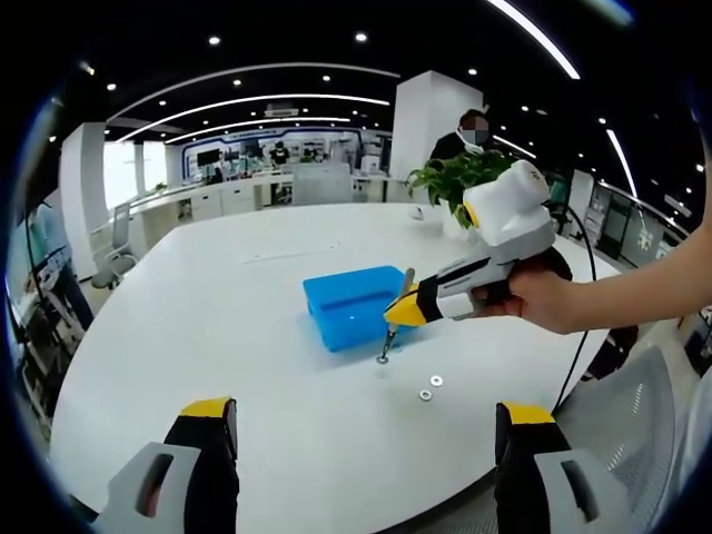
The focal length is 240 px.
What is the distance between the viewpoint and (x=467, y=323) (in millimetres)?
384

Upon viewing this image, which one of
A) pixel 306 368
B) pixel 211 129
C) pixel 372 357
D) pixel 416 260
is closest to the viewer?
pixel 306 368

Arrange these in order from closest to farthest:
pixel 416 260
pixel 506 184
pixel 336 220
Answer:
pixel 506 184
pixel 416 260
pixel 336 220

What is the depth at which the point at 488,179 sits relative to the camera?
0.607 meters

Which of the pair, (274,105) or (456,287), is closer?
(456,287)

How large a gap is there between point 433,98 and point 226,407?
3.208 m

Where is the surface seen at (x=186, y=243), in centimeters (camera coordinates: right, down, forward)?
(-64.6, -15.7, 64.1)

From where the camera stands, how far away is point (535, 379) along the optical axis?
10.62 inches

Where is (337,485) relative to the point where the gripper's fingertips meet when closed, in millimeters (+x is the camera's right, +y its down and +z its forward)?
(-33, 125, 45)

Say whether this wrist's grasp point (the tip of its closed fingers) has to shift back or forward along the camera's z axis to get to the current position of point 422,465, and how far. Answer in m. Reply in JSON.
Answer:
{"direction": "forward", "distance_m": 0.066}

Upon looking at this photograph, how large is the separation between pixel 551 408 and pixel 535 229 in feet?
0.833

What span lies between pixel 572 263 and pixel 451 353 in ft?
3.141

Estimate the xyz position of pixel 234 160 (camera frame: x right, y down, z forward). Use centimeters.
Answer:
(-268.1, -251.3, 363.1)

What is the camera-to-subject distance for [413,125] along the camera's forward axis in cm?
246.7

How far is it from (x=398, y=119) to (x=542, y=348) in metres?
3.419

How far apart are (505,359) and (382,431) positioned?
0.219m

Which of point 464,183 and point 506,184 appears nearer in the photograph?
point 506,184

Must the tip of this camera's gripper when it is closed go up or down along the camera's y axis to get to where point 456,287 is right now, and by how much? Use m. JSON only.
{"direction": "up", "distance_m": 0.058}

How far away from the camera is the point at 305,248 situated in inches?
24.12

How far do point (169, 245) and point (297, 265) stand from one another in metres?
0.591

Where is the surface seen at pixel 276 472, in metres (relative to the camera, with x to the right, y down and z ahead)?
(-0.090, 0.178, 0.163)

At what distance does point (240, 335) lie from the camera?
12.60 inches

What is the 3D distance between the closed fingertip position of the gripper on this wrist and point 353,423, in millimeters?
140

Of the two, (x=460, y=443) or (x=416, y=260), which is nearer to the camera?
(x=460, y=443)

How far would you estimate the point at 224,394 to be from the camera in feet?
0.750

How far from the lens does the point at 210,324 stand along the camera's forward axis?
0.331 meters

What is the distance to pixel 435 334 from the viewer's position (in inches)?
14.01
